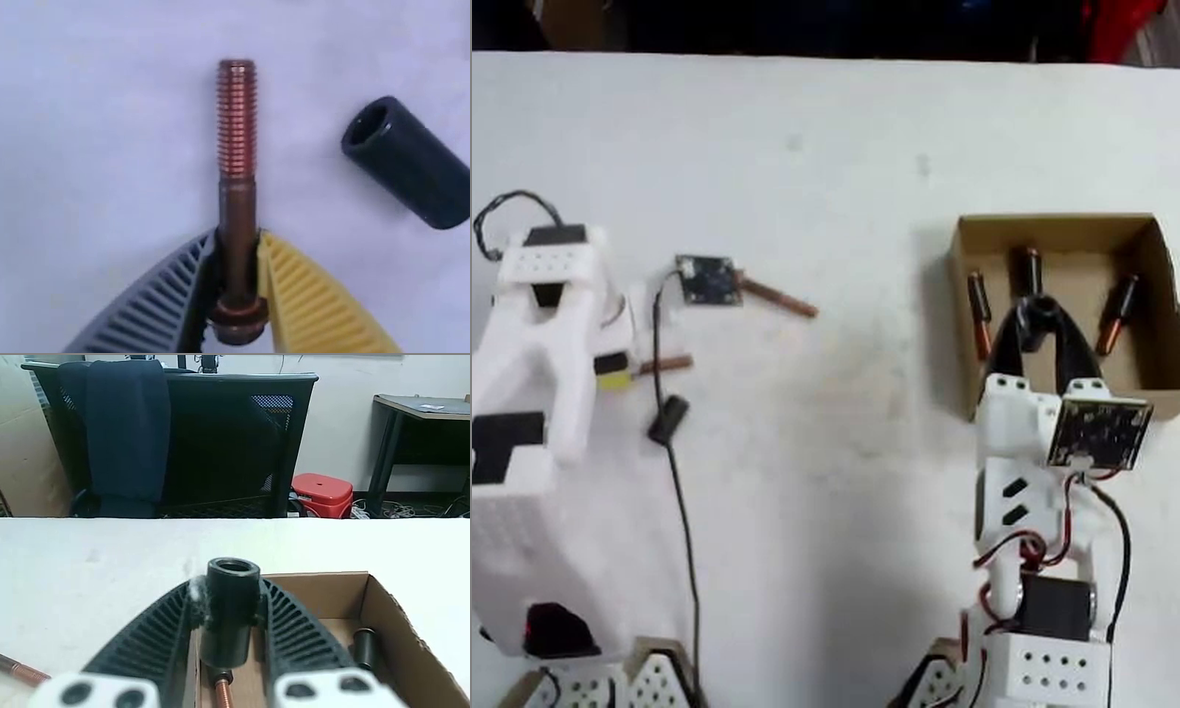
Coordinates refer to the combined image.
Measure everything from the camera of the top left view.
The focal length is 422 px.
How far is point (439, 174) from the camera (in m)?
0.11
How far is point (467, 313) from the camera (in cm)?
14.3
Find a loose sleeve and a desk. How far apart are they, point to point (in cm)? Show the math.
Loose sleeve: pixel (412, 164), depth ≈ 10.9 cm
Desk: pixel (72, 88), depth ≈ 11.0 cm
Offset in the image plane ≈ 9.0 cm
Depth offset = 11.0 - 10.9 = 0.1 cm
Total distance = √(offset in the image plane² + depth offset²) = √(9.0² + 0.1²) = 9.0 cm
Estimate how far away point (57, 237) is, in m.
0.13
